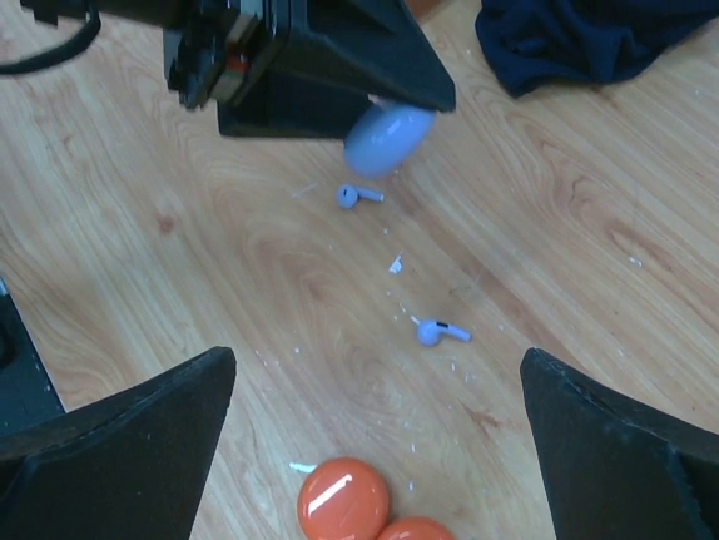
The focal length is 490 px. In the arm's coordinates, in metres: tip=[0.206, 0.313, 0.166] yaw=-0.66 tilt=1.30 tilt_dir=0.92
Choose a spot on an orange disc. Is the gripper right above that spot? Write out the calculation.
Orange disc: pixel (343, 500)
Where the gripper would land: (398, 439)
Offset right in the picture ≈ -0.029 m
Offset up in the picture ≈ -0.035 m
Picture right, in the arm's axes = (cos(yaw), sin(yaw)) = (cos(-0.66), sin(-0.66)) = (0.790, -0.613)
Picture up, in the arm's axes = (-sin(yaw), cos(yaw)) = (0.613, 0.790)
Move = offset right · picture right + offset up · picture up = -0.029 · (0.790, -0.613) + (-0.035) · (0.613, 0.790) = (-0.044, -0.010) m
Goal = tip + move = (0.206, 0.313) + (-0.044, -0.010) = (0.162, 0.303) m
Distance to move = √((-0.044)² + (-0.010)²) = 0.045 m
Lined up (within 0.02 m)? 0.045 ≥ 0.02, so no
